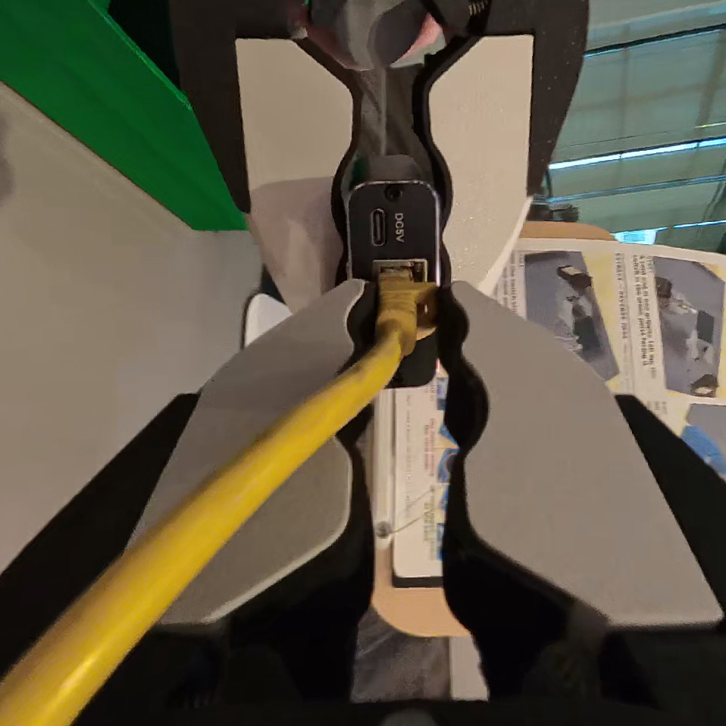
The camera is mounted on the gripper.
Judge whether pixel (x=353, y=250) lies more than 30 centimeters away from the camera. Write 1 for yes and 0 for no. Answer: 0
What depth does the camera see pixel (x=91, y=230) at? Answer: 40 centimeters
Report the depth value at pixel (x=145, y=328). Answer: 44 centimeters
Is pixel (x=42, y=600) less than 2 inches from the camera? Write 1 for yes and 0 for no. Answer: 0
